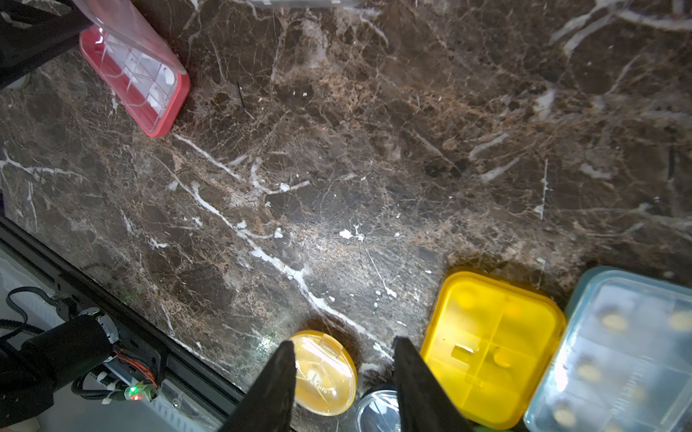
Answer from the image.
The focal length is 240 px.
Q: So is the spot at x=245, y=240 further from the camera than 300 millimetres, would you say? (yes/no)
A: no
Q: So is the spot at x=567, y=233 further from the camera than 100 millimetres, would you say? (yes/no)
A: yes
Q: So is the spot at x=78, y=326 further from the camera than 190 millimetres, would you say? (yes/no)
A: yes
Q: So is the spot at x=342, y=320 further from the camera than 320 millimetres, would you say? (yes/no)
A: no
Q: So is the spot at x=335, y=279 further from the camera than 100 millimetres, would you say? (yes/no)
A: yes
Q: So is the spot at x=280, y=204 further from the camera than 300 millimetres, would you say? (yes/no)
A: no
